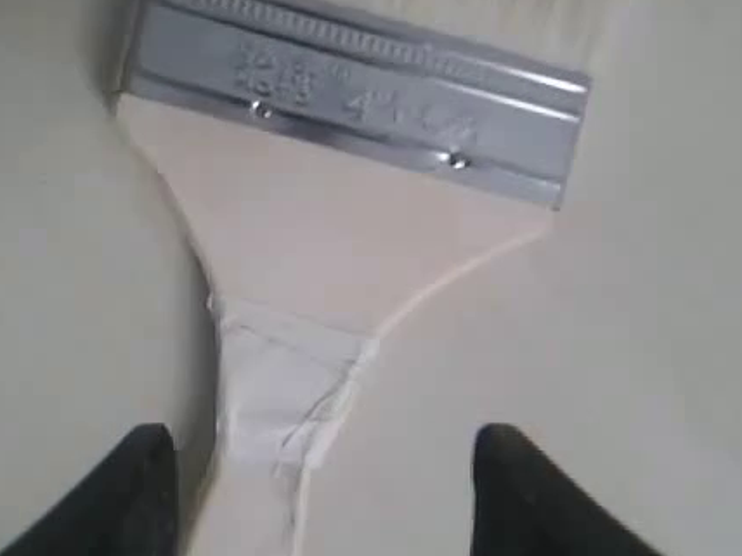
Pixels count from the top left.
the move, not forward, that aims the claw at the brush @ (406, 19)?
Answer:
right by 1.8 cm / up by 5.6 cm
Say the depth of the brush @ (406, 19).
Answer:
18.4 cm
